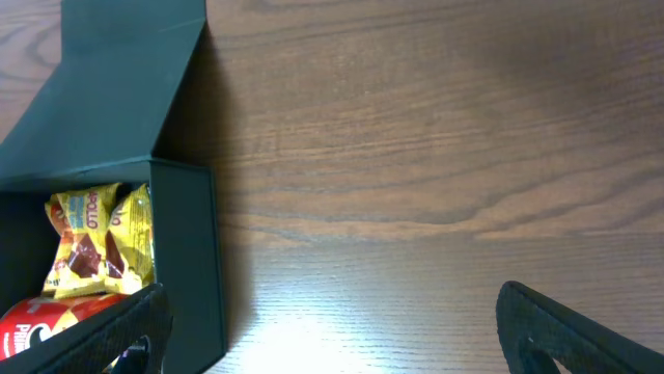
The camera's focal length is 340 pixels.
Q: Determine the axial distance between the fingertips and the orange-yellow packet at pixel 130,265. Report lengths in cm.
A: 17.6
Q: fingers -> the small red can: lateral, vertical, depth (cm)?
A: left by 25.5, down by 15.7, forward by 14.7
Q: Which way to the yellow Apollo packet at pixel 77,274 from the tool tip, left or right?
A: left
Q: Need the left-right offset of the orange-yellow packet at pixel 130,265 wrt the fingertips. Report lengths in cm.
A: left by 18.4
Q: Moving forward 34 centimetres along where it's aimed, does the hand stay short of the yellow Apollo packet at pixel 77,274? Write 1 for yes and 0 for no.
A: 0
